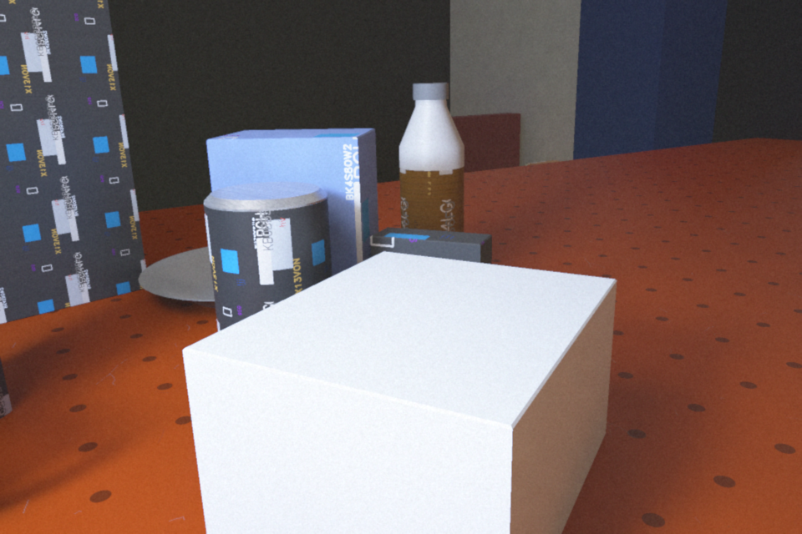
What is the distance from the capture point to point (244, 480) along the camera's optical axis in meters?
0.245

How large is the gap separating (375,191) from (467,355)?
0.753ft

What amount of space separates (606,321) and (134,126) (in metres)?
2.888

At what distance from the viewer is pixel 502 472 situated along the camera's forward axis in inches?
7.39

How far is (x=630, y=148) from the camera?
198.2 cm

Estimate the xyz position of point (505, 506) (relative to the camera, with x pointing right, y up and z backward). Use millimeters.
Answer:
(31, -71, -190)

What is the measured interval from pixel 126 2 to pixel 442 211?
2670 millimetres

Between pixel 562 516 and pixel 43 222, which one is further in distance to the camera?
pixel 43 222

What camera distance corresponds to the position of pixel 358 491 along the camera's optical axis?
21.7cm

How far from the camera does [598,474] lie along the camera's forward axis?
30.0cm

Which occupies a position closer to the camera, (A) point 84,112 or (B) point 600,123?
(A) point 84,112

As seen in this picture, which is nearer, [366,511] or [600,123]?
[366,511]

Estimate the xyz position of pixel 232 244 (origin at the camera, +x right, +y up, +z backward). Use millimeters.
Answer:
(-86, 11, -328)

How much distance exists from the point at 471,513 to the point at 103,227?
0.459 m

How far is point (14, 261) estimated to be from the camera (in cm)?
50.6

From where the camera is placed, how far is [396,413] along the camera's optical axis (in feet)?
0.658

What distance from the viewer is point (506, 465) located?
18.6 centimetres
